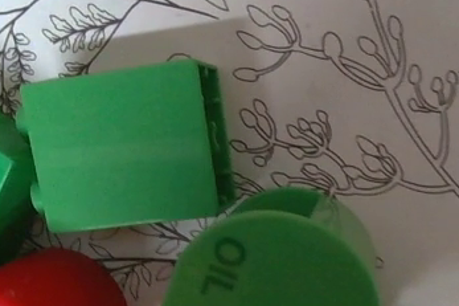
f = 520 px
is the green lego at [131, 149] thinner than 9 centimeters across
Answer:
yes
So how far away from us is the green lego at [131, 149] in this picture?
Answer:
10.3 centimeters
